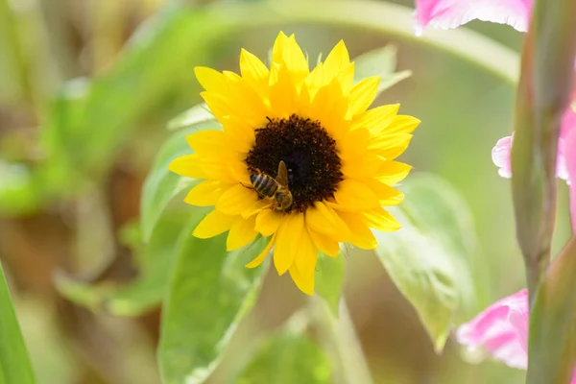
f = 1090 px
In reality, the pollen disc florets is 2.6cm wide.
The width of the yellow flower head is 6.3cm.
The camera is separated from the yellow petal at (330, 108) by 28.7cm.
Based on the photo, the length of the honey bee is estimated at 1.3cm.
